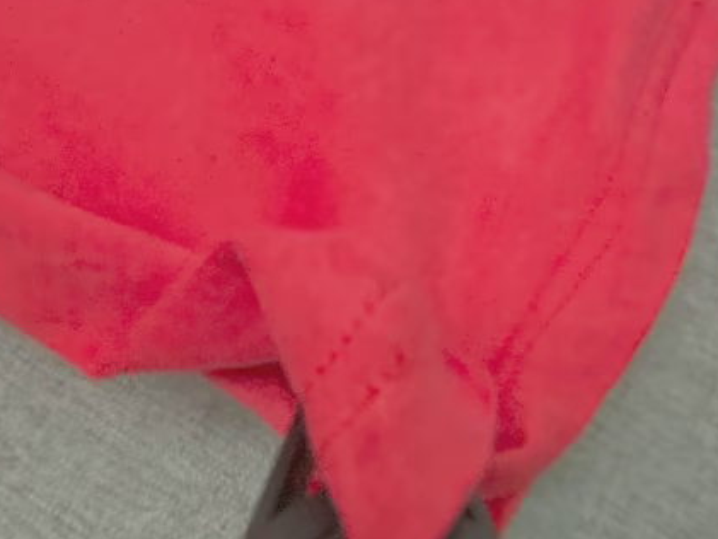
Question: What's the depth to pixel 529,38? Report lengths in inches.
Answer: 7.0

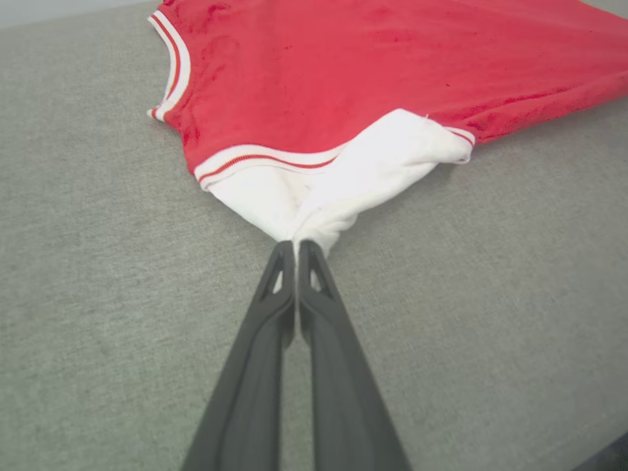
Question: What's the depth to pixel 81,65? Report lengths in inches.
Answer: 10.1

